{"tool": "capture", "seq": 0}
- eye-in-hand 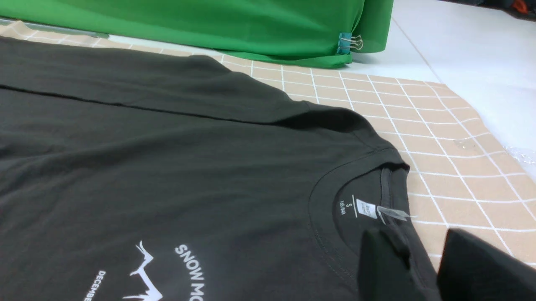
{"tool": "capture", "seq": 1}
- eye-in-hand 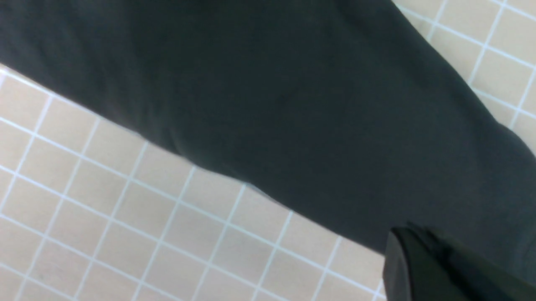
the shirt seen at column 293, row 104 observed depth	33.6 cm
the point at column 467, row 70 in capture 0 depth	71.6 cm
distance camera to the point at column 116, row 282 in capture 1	33.7 cm
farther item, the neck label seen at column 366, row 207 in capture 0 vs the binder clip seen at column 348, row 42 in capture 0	the binder clip
